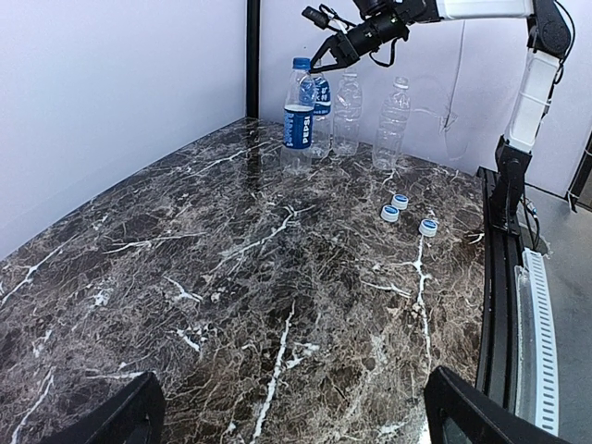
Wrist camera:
Measured from the camera, is the blue cap seen at (x=301, y=65) farther than point (x=387, y=140)? nope
How far from point (x=83, y=56) is the blue cap seen at (x=301, y=65)? (in cm) Digits only. 41.4
Need depth of the capped Pepsi bottle seen at (x=298, y=120) from the camera. (in cm) Digits only. 56.5
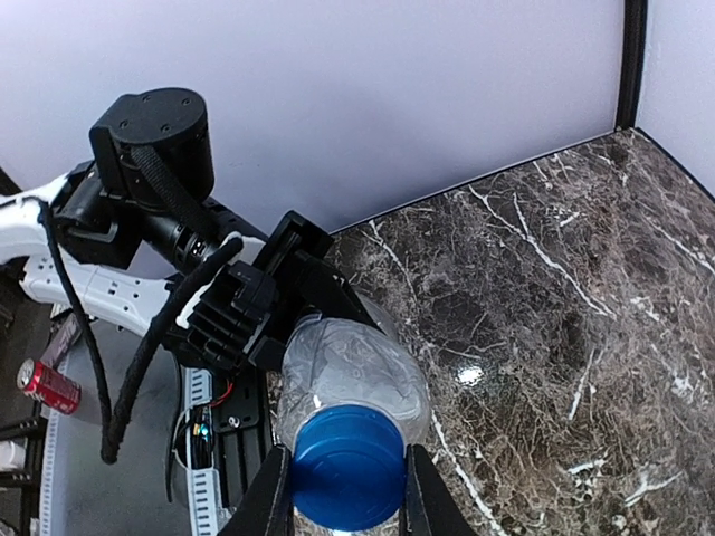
Measured from the camera, is point (x=115, y=400) farther than point (x=248, y=522)? yep
How far from the red can seen at (x=47, y=386) is point (x=114, y=469)? (in cm) Digits only. 18.2
Need depth of the red can seen at (x=47, y=386) from the camera. (in cm) Digits only. 47.4
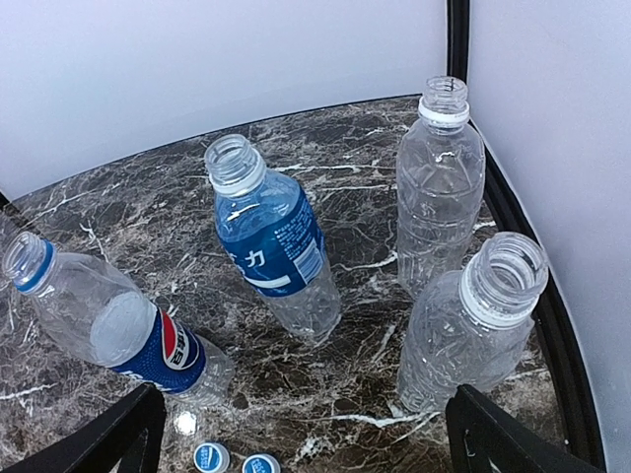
Measured from the camera, is point (x=80, y=17) farther than point (x=27, y=150)? nope
How far from the tabletop seen at (x=128, y=197) is point (x=27, y=150)? (in cm) Digits only. 40.3
Need depth of point (x=450, y=326) from the camera. (in cm) Digits only. 12.9
